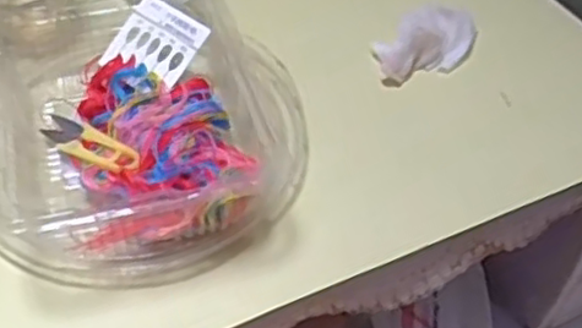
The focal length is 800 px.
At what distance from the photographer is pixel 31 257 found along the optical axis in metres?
0.491

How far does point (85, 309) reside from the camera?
0.473m

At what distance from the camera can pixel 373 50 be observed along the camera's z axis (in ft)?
2.010

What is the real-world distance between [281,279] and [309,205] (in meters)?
0.058

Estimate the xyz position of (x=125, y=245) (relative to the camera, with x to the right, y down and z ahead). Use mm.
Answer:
(-97, 48, 468)

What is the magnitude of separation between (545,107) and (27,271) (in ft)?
1.248

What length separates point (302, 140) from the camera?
1.852ft

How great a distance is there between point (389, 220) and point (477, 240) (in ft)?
0.208

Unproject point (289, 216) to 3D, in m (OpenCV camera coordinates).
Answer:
(-0.001, 0.034, 0.519)

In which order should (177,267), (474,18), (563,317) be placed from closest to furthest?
(177,267) → (474,18) → (563,317)

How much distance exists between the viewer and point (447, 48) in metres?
0.614

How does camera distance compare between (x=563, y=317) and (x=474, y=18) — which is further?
(x=563, y=317)

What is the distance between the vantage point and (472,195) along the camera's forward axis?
1.836 ft

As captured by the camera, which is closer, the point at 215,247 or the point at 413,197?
the point at 215,247

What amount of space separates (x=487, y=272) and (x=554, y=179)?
0.296 m

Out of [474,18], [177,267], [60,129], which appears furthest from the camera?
[474,18]

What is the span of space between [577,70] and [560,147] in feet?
0.216

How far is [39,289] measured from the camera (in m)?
0.478

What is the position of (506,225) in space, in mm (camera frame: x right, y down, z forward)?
(149, 42, 560)

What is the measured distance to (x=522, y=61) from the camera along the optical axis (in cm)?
60.9

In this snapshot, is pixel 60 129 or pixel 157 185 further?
pixel 60 129

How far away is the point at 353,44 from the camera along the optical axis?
0.626 m

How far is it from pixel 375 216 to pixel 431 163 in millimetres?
66
